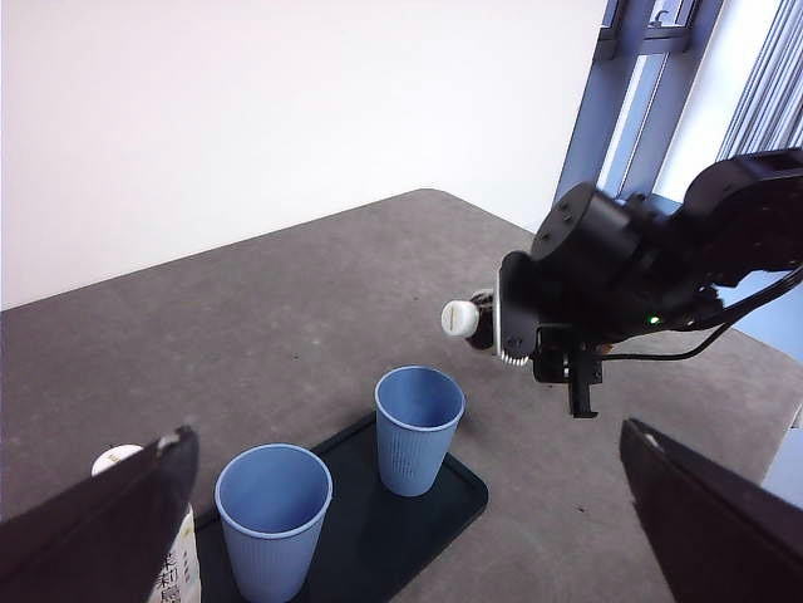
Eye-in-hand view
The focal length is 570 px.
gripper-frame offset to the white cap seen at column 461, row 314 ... 0.040 m right, 0.102 m down, 0.328 m forward
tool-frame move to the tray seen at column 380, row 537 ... 0.029 m left, 0.314 m down, 0.311 m forward
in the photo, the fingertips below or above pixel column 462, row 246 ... below
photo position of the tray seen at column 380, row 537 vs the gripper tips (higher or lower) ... lower
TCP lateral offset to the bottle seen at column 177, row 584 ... 0.139 m left
